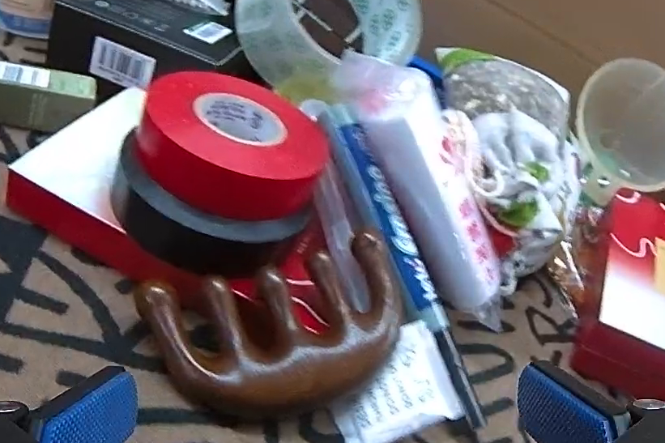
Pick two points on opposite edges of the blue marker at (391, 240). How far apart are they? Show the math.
True size ≈ 14.2 cm
Opposite edges: (331, 107), (477, 428)
Size in the image = √((477 - 331)² + (428 - 107)²) = 353 px
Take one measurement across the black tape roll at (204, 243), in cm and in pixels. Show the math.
True size ≈ 6.8 cm
Opposite edges: (113, 181), (284, 254)
Size in the image = √((284 - 113)² + (254 - 181)²) = 186 px
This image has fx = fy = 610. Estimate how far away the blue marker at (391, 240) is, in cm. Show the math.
Distance from the camera = focal length · true size / size in the image = 610 · 14.2 / 353 = 24.5 cm
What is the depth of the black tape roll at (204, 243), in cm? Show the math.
Distance from the camera = focal length · true size / size in the image = 610 · 6.8 / 186 = 22.3 cm
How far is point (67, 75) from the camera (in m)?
0.266
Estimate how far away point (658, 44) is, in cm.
39.8
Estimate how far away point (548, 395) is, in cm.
12.2
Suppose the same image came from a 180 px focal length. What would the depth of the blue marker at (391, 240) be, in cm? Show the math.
Distance from the camera = focal length · true size / size in the image = 180 · 14.2 / 353 = 7.2 cm
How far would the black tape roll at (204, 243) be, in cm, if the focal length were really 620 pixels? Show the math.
Distance from the camera = focal length · true size / size in the image = 620 · 6.8 / 186 = 22.7 cm
